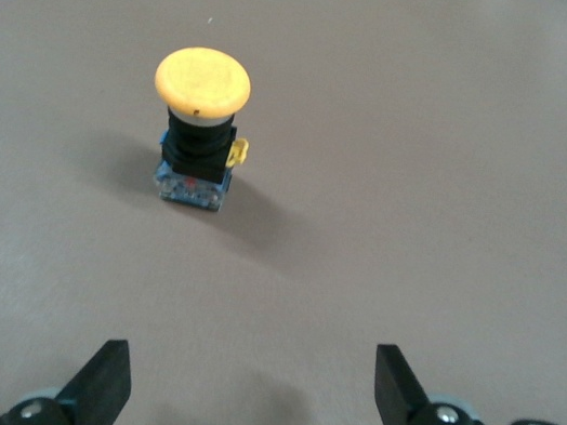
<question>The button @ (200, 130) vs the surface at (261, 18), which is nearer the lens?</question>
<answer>The button @ (200, 130).</answer>
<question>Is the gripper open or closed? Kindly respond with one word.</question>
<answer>Open</answer>
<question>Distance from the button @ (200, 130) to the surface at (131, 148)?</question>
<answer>0.082 metres.</answer>
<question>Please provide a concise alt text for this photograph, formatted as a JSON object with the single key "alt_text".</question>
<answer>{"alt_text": "A push button with a round yellow cap and a black and blue body on a plain grey surface, with two black gripper fingers at the lower edge."}</answer>
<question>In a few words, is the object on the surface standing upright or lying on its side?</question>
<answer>Standing upright</answer>
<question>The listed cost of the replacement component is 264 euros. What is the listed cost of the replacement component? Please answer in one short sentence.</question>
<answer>The listed cost is 264 euros.</answer>
